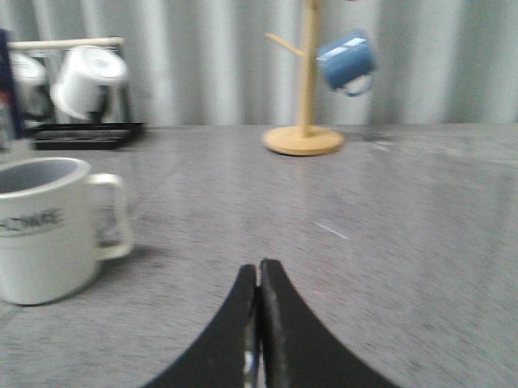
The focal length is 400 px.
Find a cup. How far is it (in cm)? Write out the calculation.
Position in the image: (51, 252)
Edges: (66, 158), (66, 295)
Apparent span = 295 - 158 = 137 px
Real span: about 11.2 cm
Depth = focal length * real span / apparent span = 400 * 11.2 / 137 = 32.7 cm
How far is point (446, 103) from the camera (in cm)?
73.8
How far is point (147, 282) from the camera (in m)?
0.332
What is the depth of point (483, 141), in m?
0.630
